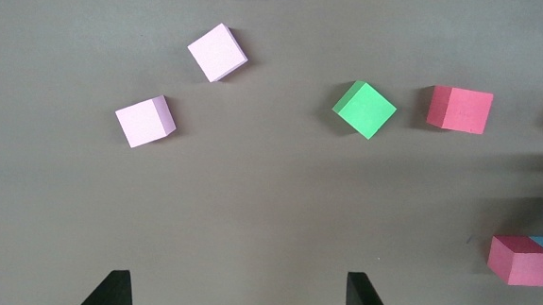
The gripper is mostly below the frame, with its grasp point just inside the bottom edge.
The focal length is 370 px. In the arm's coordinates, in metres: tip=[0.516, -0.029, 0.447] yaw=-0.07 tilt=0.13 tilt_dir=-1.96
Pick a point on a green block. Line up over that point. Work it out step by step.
Green block: at (363, 108)
Spot straight below the gripper: (266, 135)
Gap right in the picture ≈ 0.144 m
Gap up in the picture ≈ 0.048 m
Picture right, in the arm's axes = (cos(yaw), sin(yaw)) = (cos(-0.07), sin(-0.07)) = (0.998, -0.070)
Picture up, in the arm's axes = (-sin(yaw), cos(yaw)) = (0.070, 0.998)
Move = gap right × picture right + gap up × picture up = 0.144 × (0.998, -0.070) + 0.048 × (0.070, 0.998) = (0.147, 0.038) m
New position = tip + move = (0.516, -0.029) + (0.147, 0.038) = (0.663, 0.009) m
Length of the move = √(0.147² + 0.038²) = 0.152 m
Lined up before moving (within 0.02 m)? 0.152 ≥ 0.02, so no
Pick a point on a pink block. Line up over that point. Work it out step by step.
Pink block: at (146, 122)
Spot straight below the gripper: (266, 135)
Gap right in the picture ≈ -0.177 m
Gap up in the picture ≈ 0.034 m
Picture right, in the arm's axes = (cos(yaw), sin(yaw)) = (cos(-0.07), sin(-0.07)) = (0.998, -0.070)
Picture up, in the arm's axes = (-sin(yaw), cos(yaw)) = (0.070, 0.998)
Move = gap right × picture right + gap up × picture up = -0.177 × (0.998, -0.070) + 0.034 × (0.070, 0.998) = (-0.174, 0.046) m
New position = tip + move = (0.516, -0.029) + (-0.174, 0.046) = (0.342, 0.017) m
Length of the move = √((-0.174)² + 0.046²) = 0.180 m
Lined up before moving (within 0.02 m)? 0.180 ≥ 0.02, so no
